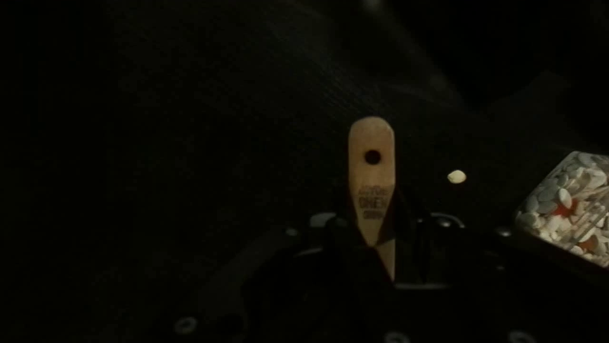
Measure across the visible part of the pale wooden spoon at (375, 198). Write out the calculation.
Actual size ≈ 1.8 cm
Edge pixels: (350, 198), (392, 198)
Size in pixels = 392 − 350 = 42 px
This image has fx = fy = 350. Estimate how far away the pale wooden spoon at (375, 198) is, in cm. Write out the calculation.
Depth = focal length × actual size / size in pixels = 350 × 1.8 / 42 = 15.0 cm
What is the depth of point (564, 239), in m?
0.340
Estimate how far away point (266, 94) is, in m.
0.244
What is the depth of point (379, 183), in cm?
15.2
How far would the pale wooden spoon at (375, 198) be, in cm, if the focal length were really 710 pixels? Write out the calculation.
Depth = focal length × actual size / size in pixels = 710 × 1.8 / 42 = 30.4 cm
